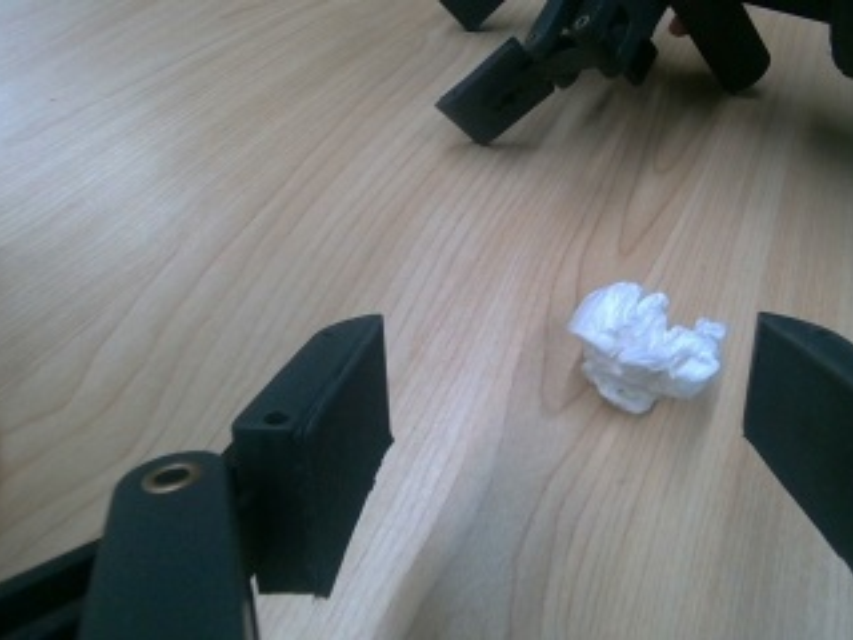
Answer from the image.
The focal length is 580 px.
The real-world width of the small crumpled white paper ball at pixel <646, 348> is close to 3.8 centimetres.
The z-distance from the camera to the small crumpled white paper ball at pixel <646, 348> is 14.2 centimetres.
